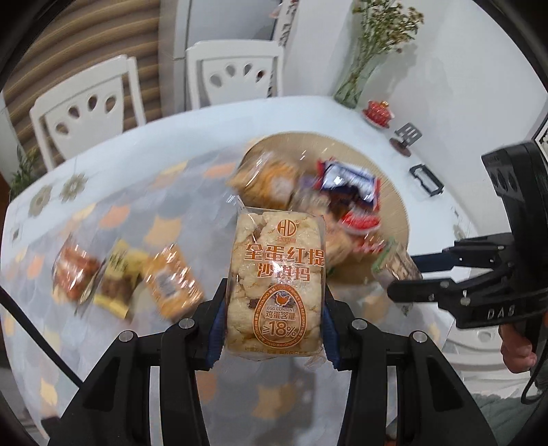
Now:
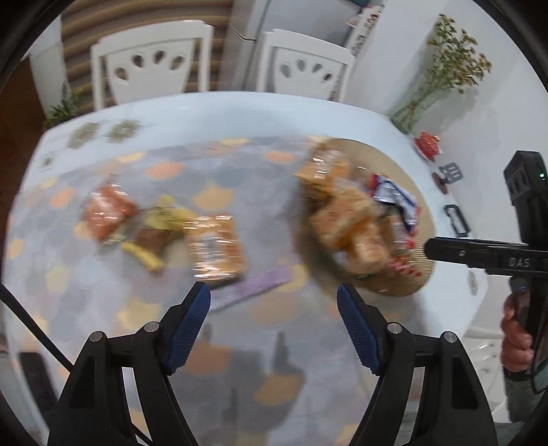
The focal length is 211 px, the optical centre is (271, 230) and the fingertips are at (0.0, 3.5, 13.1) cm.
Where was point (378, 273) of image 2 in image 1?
[344, 262]
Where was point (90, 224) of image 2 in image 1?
[63, 287]
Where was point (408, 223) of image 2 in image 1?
[367, 199]
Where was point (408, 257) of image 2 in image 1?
[375, 236]
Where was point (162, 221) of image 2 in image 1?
[120, 269]
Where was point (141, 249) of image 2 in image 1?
[111, 300]
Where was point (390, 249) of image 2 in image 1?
[351, 233]
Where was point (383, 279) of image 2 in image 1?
[352, 266]
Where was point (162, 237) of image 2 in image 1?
[124, 283]
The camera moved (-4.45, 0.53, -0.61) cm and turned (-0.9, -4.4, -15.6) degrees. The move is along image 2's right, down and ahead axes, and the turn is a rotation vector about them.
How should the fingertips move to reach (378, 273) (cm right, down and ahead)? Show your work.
In image 1: (344, 262)
Lens distortion: too large to triangulate
Depth ≈ 24.0 cm
Right of the camera ≈ 13.6 cm
Down from the camera ≈ 5.5 cm
From the fingertips = (right, down, depth) - fingertips = (13.6, 5.5, 24.0) - (0.0, 3.5, 13.1) = (13.6, 2.0, 10.9) cm
Would the fingertips close on that exact spot? no
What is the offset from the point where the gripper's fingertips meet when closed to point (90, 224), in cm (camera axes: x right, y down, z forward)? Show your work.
In image 1: (63, 287)
Lens distortion: too large to triangulate
Depth ≈ 19.3 cm
Right of the camera ≈ -22.8 cm
Down from the camera ≈ -0.7 cm
From the fingertips = (right, down, depth) - fingertips = (-22.8, -0.7, 19.3) - (0.0, 3.5, 13.1) = (-22.8, -4.2, 6.2) cm
Would the fingertips close on that exact spot? no
